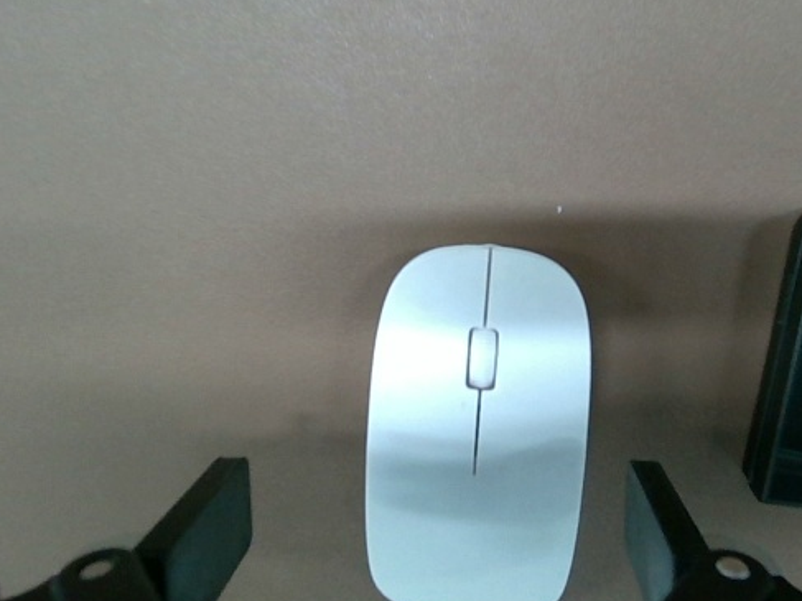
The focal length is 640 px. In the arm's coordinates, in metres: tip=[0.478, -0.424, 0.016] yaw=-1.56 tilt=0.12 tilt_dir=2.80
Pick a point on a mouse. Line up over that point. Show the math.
Mouse: pixel (480, 396)
Going straight down, the gripper lands at: (441, 461)
Error right in the image ≈ 0.010 m
Error up in the image ≈ 0.018 m
Image right, in the arm's axes = (cos(yaw), sin(yaw)) = (cos(-1.56), sin(-1.56)) = (0.011, -1.000)
Image up, in the arm's axes = (-sin(yaw), cos(yaw)) = (1.000, 0.011)
Move = error right × image right + error up × image up = 0.010 × (0.011, -1.000) + 0.018 × (1.000, 0.011) = (0.018, -0.010) m
New position = tip + move = (0.478, -0.424) + (0.018, -0.010) = (0.496, -0.434) m
Distance to move = √(0.018² + (-0.010)²) = 0.021 m
Lined up to begin with (within 0.02 m)? 0.021 ≥ 0.02, so no
